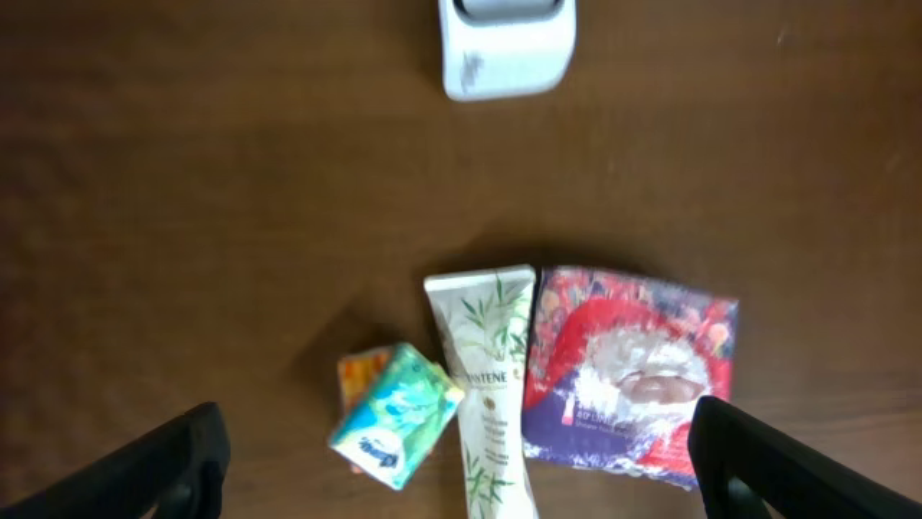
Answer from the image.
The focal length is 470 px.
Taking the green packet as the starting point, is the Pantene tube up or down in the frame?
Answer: Up.
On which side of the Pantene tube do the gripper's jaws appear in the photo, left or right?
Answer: Left.
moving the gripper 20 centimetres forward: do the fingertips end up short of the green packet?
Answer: No.
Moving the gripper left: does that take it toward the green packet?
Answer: Yes.
